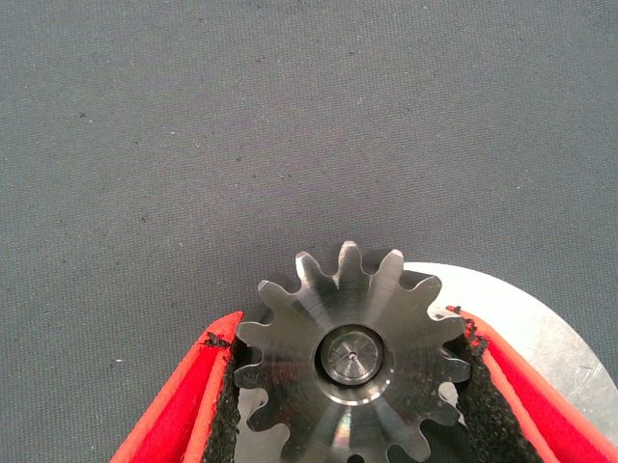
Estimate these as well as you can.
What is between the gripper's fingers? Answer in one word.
Gear
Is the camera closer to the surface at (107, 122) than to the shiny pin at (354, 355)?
No.
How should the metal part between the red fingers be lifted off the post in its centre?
Grip firmly and lift straight up
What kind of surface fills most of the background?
A dark grey, fabric-like surface
